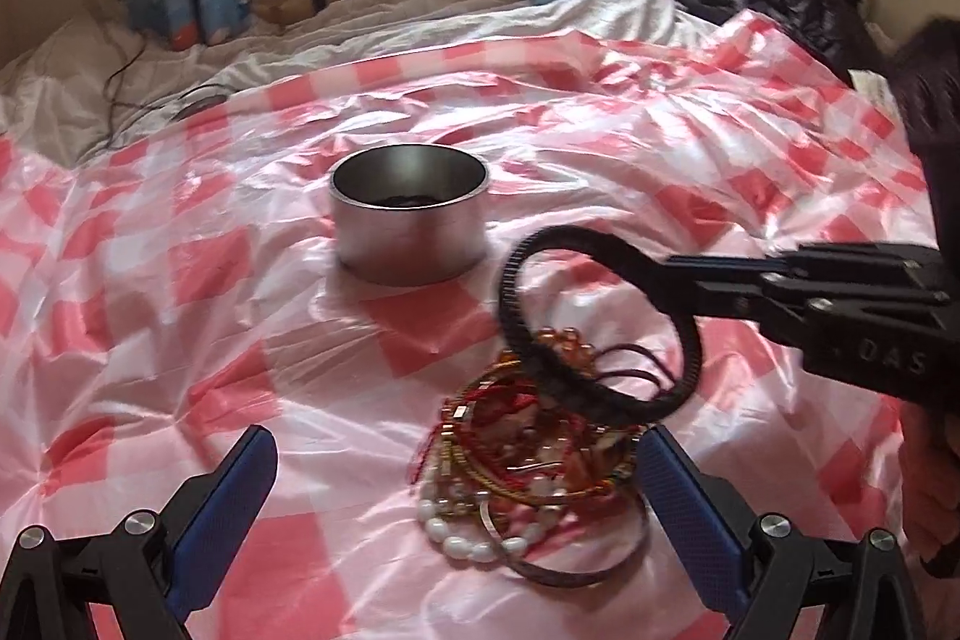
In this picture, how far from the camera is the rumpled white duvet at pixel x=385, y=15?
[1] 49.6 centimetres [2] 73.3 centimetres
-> 2
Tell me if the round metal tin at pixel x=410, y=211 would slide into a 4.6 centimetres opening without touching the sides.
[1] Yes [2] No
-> 2
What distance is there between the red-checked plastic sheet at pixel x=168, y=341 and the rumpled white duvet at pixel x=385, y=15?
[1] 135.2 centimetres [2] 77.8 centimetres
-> 2
